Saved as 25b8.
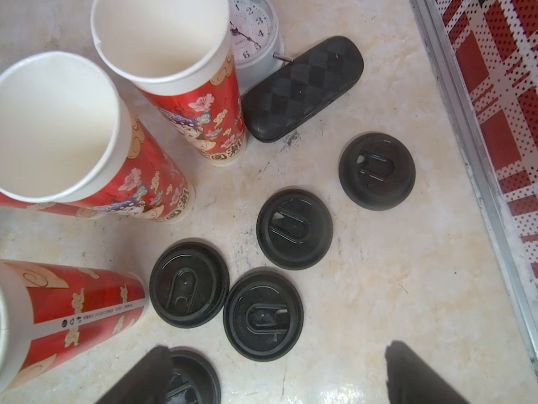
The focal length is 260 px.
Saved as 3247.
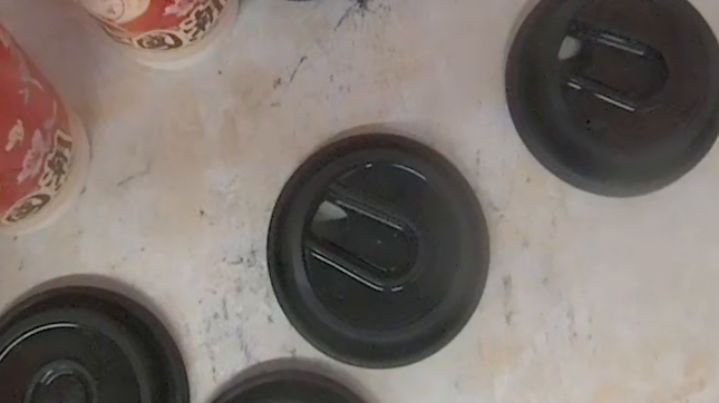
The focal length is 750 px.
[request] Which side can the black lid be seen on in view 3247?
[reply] Right.
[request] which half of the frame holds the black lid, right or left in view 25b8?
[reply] Right.
